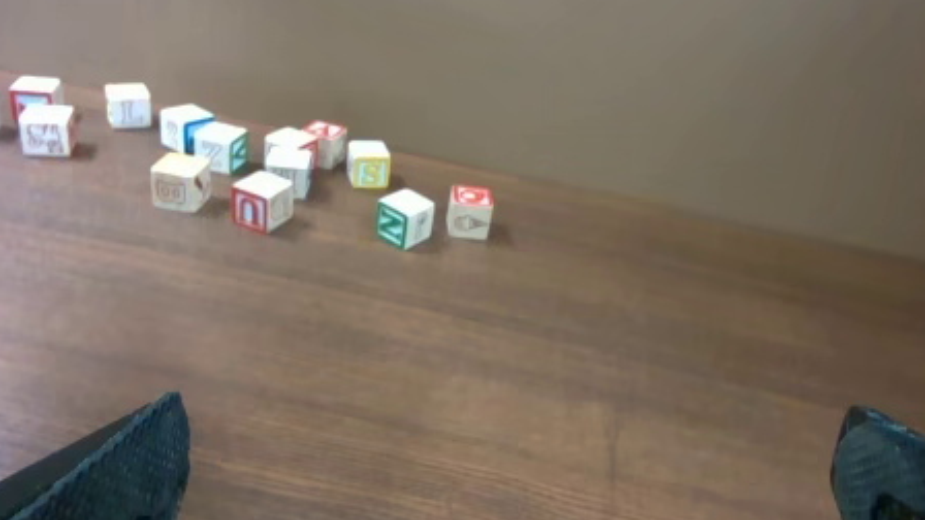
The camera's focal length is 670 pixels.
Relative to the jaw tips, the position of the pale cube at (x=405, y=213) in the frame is higher.
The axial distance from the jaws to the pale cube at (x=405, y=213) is 34.5 centimeters.
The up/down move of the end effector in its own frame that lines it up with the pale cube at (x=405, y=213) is 13.6 centimeters down.
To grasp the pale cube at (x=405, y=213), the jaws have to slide left.
